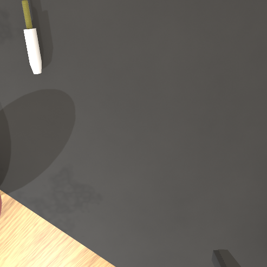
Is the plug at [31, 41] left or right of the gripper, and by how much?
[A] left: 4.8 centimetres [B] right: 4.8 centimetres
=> A
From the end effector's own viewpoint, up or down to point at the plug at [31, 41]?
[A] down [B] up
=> B
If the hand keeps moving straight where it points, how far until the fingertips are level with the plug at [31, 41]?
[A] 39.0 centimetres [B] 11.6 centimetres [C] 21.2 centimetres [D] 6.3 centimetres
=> B
